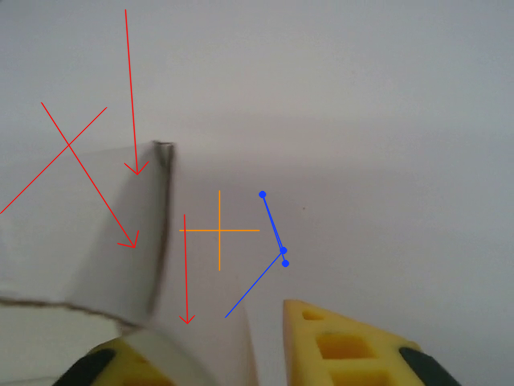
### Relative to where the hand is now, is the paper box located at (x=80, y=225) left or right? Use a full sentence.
To reach the paper box located at (x=80, y=225), the hand has to go left.

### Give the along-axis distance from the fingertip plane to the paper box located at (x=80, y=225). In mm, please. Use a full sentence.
Along where the gripper points, the separation between its tips and the paper box located at (x=80, y=225) is 147 millimetres.

